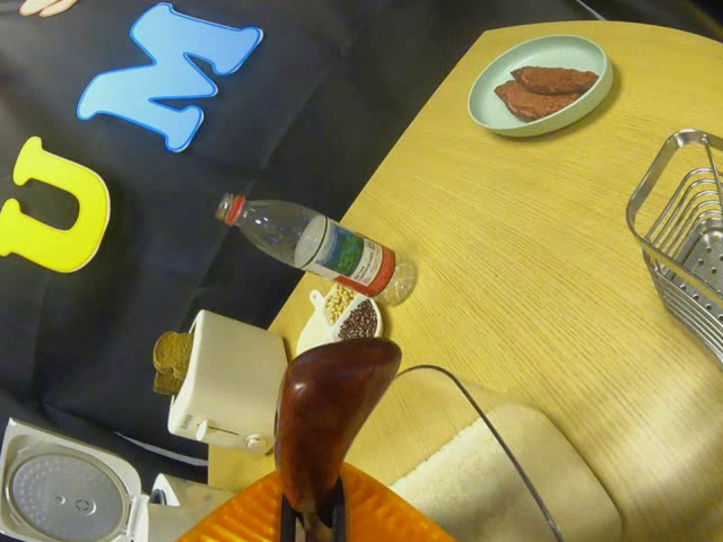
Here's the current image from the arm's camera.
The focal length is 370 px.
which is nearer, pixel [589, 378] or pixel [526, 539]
Pixel [526, 539].

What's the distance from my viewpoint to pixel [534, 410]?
0.203 m.

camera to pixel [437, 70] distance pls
0.649 m.

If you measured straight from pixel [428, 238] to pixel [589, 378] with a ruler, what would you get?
0.270 m.

